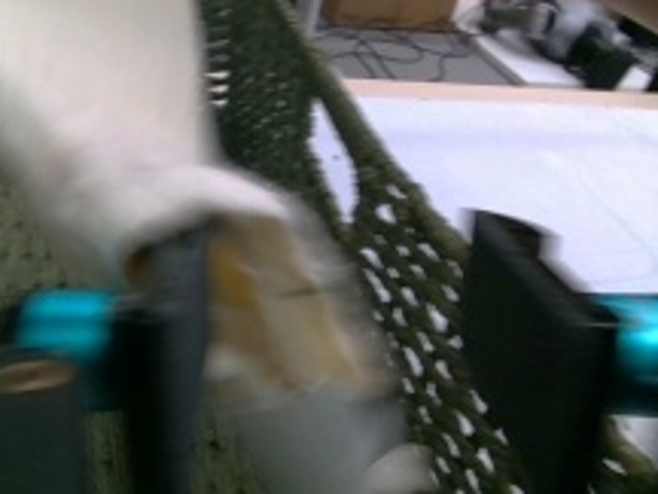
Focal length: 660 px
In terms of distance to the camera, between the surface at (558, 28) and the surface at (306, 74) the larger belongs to the surface at (558, 28).
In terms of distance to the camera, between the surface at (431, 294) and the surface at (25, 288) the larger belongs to the surface at (25, 288).
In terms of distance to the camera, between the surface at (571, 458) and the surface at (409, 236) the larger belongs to the surface at (409, 236).
